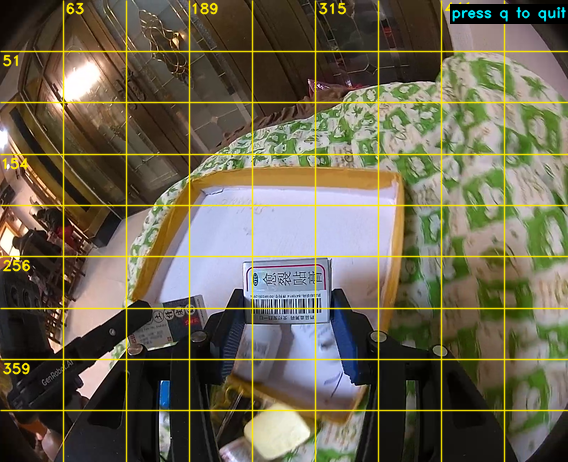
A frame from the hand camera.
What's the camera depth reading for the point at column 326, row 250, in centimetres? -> Approximately 22.5 centimeters
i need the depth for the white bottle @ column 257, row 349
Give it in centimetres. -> Approximately 17.1 centimeters
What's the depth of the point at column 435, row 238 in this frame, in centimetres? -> Approximately 18.2 centimeters
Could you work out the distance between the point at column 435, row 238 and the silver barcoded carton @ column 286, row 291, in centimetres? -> Approximately 16.9 centimeters
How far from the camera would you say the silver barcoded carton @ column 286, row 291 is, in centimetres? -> Approximately 11.0 centimeters
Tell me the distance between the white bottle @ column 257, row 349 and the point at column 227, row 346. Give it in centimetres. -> Approximately 10.7 centimeters
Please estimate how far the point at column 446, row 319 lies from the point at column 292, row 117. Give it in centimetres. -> Approximately 53.2 centimeters
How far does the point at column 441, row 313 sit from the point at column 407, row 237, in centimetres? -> Approximately 9.3 centimeters
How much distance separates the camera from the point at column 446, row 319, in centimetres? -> Approximately 11.5 centimeters
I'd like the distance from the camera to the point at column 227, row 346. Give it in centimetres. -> Approximately 7.7 centimeters
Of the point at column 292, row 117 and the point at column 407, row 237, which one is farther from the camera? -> The point at column 292, row 117
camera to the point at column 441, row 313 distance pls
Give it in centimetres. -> Approximately 12.6 centimeters
